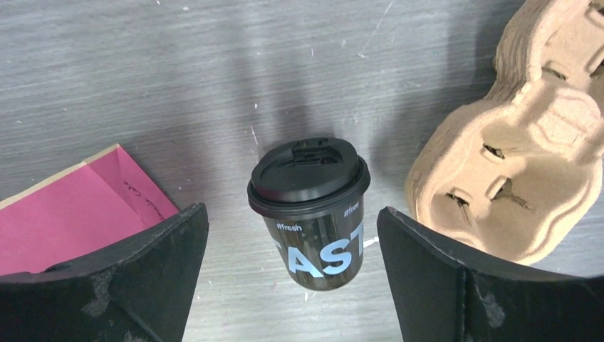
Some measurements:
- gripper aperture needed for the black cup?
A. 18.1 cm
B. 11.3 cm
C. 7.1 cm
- C
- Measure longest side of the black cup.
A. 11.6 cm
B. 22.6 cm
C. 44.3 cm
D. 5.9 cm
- A
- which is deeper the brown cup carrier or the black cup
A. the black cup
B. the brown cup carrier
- B
